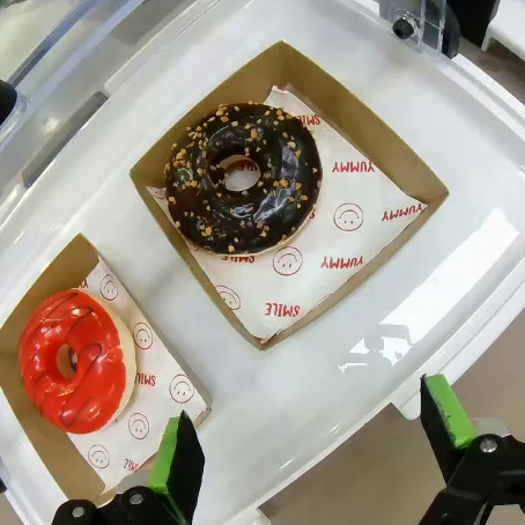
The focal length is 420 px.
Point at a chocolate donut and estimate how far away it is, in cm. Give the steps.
Position in the image: (223, 220)
Endpoints: (167, 182), (321, 175)
Size in pixels = sqrt((321 - 167)**2 + (182 - 175)**2) = 154 px
True size ~ 8.8 cm
Depth = focal length * true size / size in pixels = 420 * 8.8 / 154 = 24.0 cm
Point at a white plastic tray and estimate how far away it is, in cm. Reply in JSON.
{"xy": [427, 315], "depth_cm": 22.3}
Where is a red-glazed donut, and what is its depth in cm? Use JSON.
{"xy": [80, 404], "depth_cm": 23.4}
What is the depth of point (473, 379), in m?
0.22
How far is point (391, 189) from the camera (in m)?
0.23
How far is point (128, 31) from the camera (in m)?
0.29
